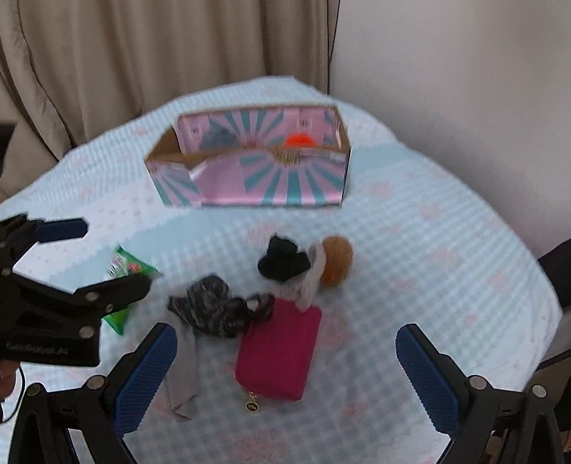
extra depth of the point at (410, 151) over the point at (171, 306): 24.1 centimetres.
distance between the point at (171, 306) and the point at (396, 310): 26.7 centimetres.
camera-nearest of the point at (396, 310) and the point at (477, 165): The point at (396, 310).
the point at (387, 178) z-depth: 43.5 centimetres.
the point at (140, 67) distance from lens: 63.5 centimetres.
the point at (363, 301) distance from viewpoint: 28.2 centimetres.
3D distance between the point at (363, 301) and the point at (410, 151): 40.5 centimetres.
